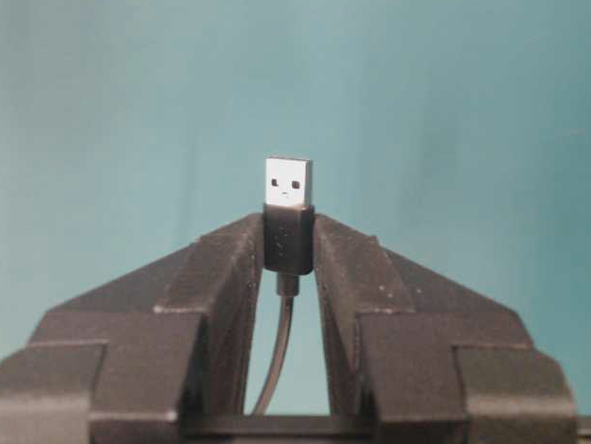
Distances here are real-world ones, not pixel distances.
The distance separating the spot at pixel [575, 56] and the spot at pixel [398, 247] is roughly 10.4 centimeters.
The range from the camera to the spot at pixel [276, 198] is 15.9 centimeters.
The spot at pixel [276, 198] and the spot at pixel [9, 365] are 9.5 centimeters apart.
